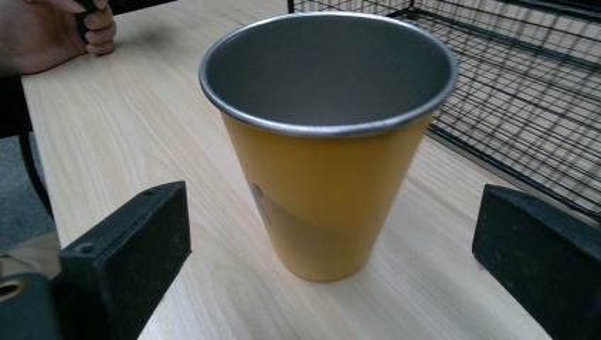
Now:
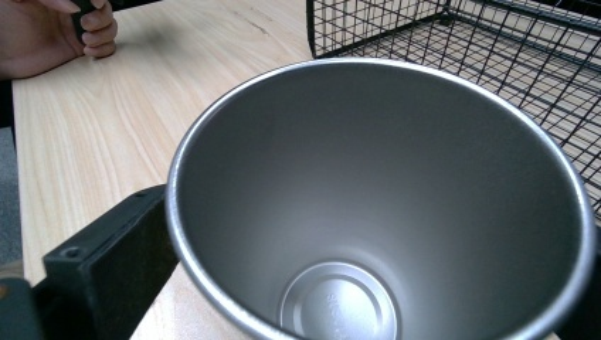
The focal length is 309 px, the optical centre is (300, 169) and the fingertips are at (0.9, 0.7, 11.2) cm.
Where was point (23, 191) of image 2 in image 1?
[47, 168]
